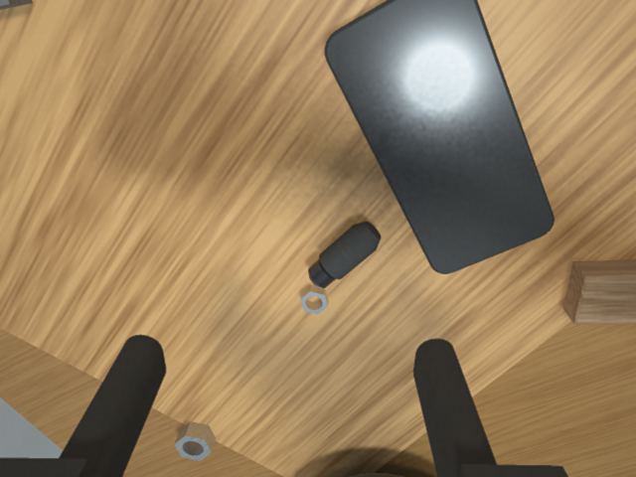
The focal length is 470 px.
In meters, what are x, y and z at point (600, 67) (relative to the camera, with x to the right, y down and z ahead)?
(0.142, -0.086, 0.236)

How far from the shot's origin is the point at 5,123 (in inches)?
10.46

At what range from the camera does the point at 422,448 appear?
0.373 m

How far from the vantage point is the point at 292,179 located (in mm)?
272

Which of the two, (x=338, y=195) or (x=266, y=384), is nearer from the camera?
(x=338, y=195)

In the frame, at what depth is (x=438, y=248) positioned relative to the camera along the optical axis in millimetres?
279

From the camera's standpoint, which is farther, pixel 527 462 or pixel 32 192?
pixel 527 462

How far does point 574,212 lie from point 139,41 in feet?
0.844

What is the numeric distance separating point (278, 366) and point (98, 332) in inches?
5.11

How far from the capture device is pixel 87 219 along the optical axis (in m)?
0.291

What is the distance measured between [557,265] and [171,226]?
240mm

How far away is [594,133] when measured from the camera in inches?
9.88

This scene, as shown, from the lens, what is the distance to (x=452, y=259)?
0.282 meters

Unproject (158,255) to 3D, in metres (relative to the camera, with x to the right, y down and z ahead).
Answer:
(-0.102, 0.011, 0.301)

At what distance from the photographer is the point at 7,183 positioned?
0.283 meters

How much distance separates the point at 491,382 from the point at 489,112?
0.641ft

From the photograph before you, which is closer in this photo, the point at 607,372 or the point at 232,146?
the point at 232,146
